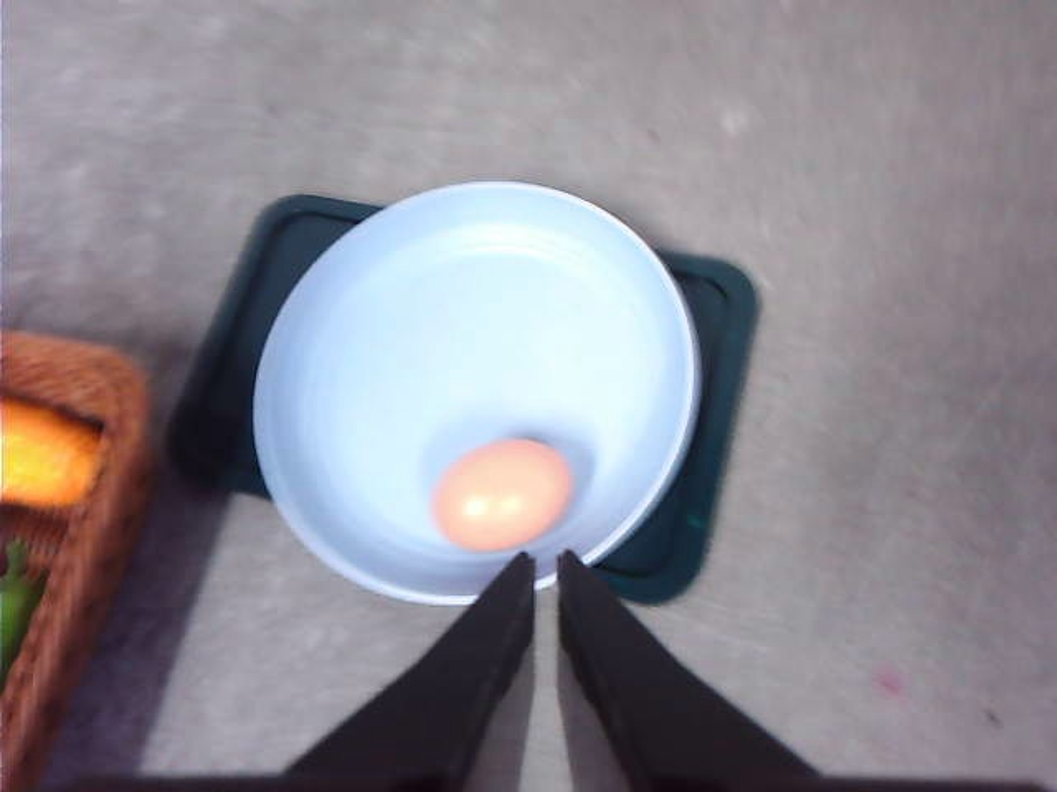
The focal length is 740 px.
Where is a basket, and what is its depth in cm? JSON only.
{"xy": [83, 543], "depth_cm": 30.3}
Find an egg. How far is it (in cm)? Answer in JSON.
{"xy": [504, 494], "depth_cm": 29.8}
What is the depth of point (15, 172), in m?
0.473
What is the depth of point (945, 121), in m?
0.373
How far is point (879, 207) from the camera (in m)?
0.363
